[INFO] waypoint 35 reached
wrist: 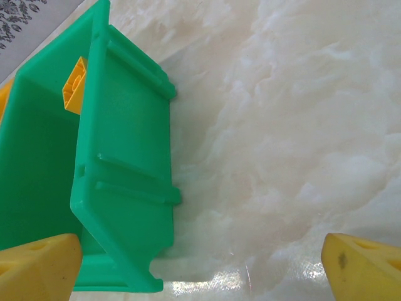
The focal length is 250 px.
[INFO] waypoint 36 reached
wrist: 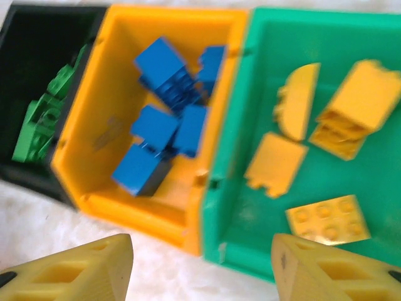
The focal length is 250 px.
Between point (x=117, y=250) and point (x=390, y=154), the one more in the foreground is point (x=117, y=250).
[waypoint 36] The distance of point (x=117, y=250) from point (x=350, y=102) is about 160 mm.
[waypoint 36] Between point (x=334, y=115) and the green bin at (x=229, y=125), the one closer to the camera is the green bin at (x=229, y=125).
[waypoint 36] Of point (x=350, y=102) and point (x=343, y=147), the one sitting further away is point (x=343, y=147).
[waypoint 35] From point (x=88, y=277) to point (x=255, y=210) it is 110 mm.
